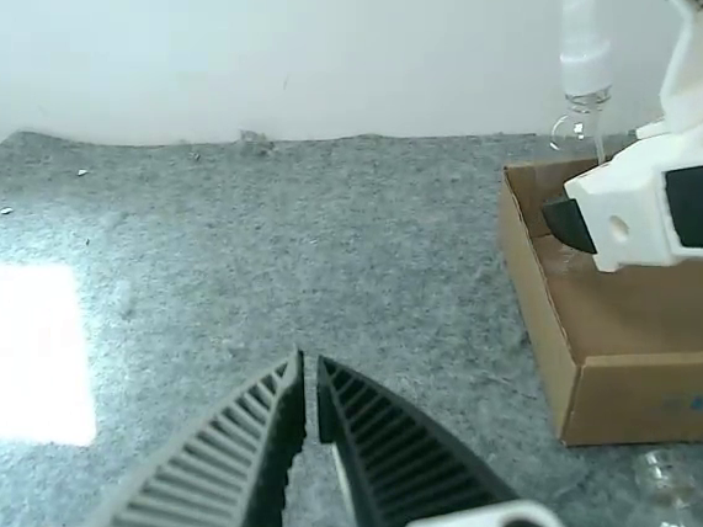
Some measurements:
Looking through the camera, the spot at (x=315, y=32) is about 51.8 cm away.
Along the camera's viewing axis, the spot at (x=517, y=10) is 47.0 cm out.
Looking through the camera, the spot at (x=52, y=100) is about 62.1 cm away.
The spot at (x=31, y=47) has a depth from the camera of 58.1 cm.
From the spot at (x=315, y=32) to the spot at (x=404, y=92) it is 10.0 cm.
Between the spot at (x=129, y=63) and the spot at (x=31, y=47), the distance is 10.2 cm.
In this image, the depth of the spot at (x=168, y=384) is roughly 31.6 cm.
